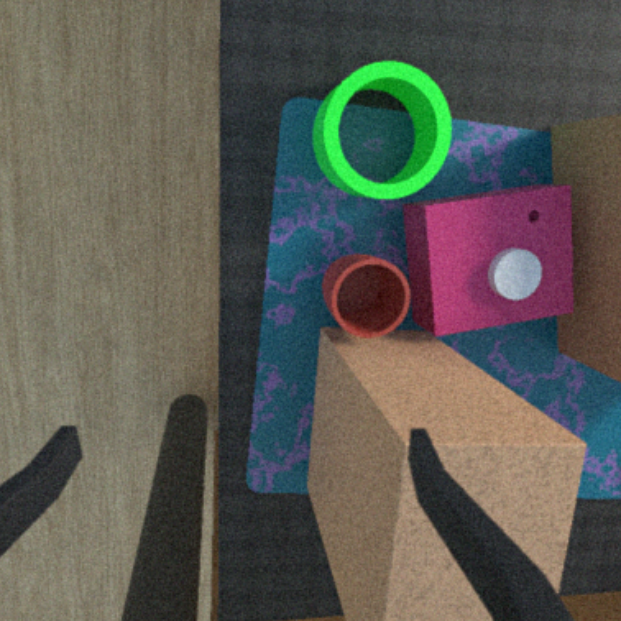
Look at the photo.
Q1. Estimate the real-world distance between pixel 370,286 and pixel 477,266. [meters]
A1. 0.090 meters

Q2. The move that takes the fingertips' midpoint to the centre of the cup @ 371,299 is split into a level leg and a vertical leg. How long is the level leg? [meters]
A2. 0.106 meters

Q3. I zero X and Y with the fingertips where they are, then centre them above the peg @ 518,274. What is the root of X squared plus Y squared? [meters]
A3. 0.224 meters

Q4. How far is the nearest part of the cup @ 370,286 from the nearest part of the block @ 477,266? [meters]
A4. 0.021 meters

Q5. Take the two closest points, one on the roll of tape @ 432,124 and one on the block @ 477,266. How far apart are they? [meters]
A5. 0.013 meters

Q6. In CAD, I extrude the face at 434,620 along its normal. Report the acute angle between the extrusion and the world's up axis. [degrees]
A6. 0 deg

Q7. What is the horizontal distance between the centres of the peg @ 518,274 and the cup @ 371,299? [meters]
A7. 0.119 meters

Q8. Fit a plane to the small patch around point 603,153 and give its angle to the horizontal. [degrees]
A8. 90 deg

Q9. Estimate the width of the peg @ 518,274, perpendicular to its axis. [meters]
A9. 0.039 meters

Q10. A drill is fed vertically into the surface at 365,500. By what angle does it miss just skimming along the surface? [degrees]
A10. 0 deg

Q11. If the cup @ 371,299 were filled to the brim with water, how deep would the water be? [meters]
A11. 0.057 meters

